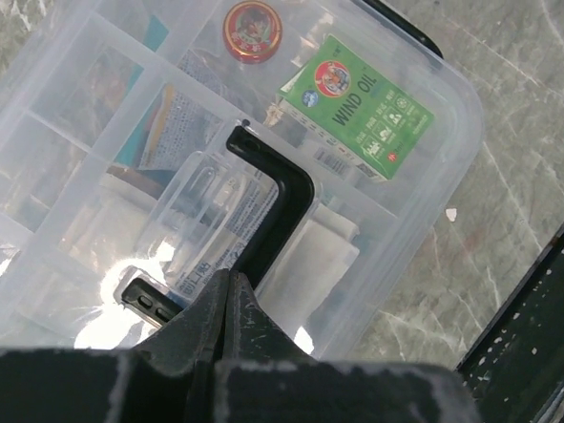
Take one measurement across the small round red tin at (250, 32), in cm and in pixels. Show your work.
Physical size ~ 2.3 cm
Endpoints: (222, 32), (281, 32)
Size in pixels = 281 - 222 = 59 px
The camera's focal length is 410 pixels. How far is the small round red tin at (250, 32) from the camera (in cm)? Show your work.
Depth = focal length * physical size / size in pixels = 410 * 2.3 / 59 = 16.0 cm
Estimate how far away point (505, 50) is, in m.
0.300
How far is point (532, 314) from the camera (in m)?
0.302
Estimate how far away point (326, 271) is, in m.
0.169
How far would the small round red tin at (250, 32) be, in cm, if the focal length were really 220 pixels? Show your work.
Depth = focal length * physical size / size in pixels = 220 * 2.3 / 59 = 8.6 cm
